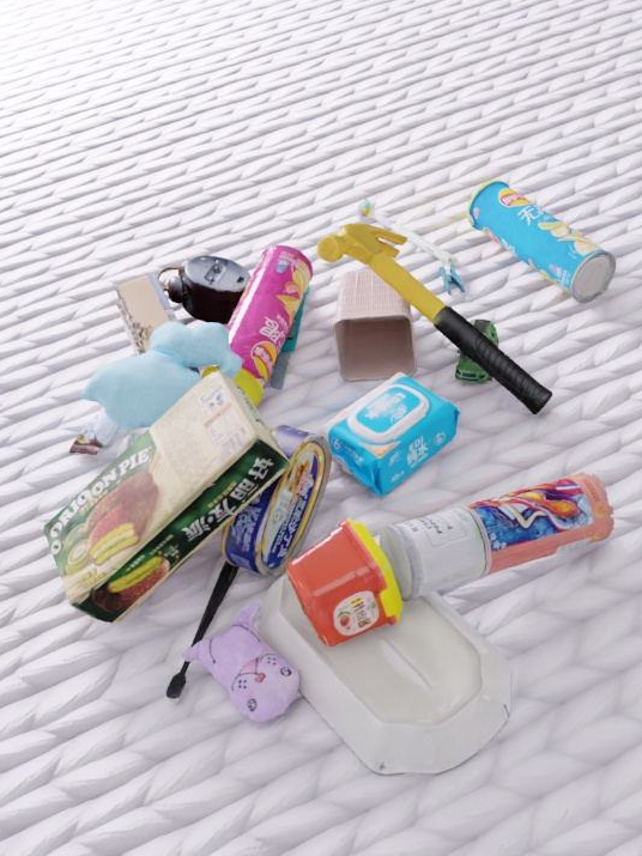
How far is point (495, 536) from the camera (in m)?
0.983
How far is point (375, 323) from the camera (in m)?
1.233
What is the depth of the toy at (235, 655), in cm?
97.6
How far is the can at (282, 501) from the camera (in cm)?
107.0
